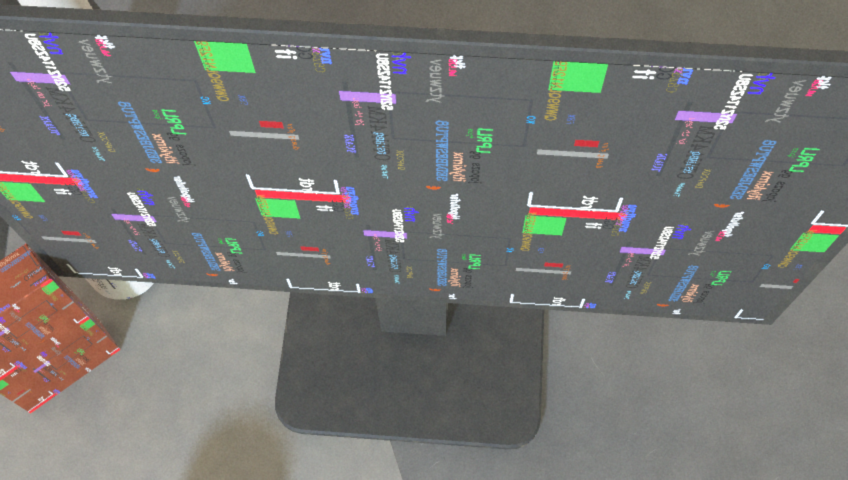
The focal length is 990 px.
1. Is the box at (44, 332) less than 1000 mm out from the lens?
yes
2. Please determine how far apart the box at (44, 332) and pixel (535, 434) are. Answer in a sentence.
It's about 391 mm.
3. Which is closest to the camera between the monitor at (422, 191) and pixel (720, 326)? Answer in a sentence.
That would be the monitor at (422, 191).
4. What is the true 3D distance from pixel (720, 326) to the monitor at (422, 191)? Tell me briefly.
About 391 mm.
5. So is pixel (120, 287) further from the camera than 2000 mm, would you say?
no
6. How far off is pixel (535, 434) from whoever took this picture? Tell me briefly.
Close to 804 mm.
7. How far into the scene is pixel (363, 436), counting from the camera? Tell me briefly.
Looks like 806 mm.
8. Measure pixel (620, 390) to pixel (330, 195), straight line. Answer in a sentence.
That's roughly 361 mm.
